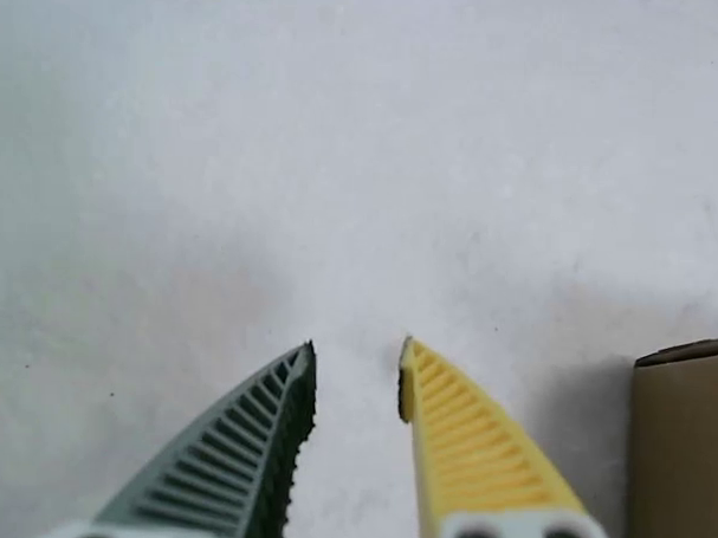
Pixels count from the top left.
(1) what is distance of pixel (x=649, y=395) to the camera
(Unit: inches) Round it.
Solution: 7in
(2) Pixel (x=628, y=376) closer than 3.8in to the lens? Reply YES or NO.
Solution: NO
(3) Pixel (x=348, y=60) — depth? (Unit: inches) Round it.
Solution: 9in
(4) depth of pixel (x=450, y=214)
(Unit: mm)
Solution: 208mm
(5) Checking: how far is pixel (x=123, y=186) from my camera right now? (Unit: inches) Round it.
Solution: 8in
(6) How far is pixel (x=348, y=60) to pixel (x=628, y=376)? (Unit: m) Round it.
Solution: 0.16m
